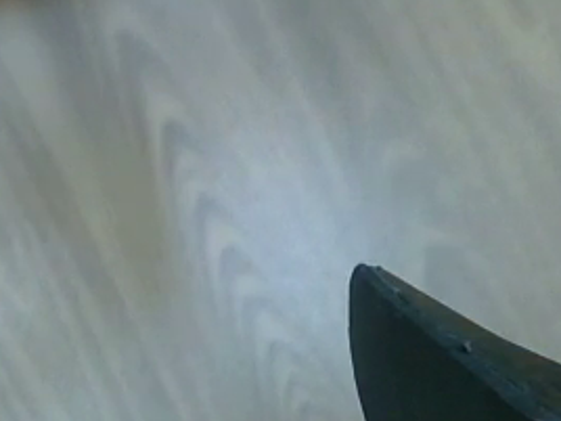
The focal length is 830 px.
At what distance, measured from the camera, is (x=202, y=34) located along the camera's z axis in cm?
29.1

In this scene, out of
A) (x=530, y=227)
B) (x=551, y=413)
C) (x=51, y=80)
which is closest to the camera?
(x=551, y=413)

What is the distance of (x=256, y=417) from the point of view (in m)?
0.311

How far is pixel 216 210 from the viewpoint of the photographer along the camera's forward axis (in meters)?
0.299

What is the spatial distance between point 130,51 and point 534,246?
0.537ft

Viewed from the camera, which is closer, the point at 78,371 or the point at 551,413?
the point at 551,413

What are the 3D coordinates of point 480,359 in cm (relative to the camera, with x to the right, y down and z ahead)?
(2.3, 1.8, 10.5)

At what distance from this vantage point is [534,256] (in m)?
0.323

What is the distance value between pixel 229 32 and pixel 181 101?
0.030 m

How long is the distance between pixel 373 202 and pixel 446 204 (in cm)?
2.7

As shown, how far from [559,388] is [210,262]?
21.1 cm

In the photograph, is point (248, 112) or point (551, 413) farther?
point (248, 112)

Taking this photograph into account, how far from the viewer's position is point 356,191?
1.009 feet

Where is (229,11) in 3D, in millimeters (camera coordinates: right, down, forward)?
(-18, -70, 291)

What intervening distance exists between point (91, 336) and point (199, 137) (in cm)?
8.2

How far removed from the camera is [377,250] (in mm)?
312

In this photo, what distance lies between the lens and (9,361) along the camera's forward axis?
11.46 inches

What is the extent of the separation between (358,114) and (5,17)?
0.427ft

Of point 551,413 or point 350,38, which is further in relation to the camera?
point 350,38

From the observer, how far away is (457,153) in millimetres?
313

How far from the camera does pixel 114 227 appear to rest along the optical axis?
29.3 centimetres

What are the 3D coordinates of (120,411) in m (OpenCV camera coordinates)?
(-0.059, 0.074, 0.301)

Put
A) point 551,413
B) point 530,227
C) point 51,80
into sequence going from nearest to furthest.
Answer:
point 551,413
point 51,80
point 530,227
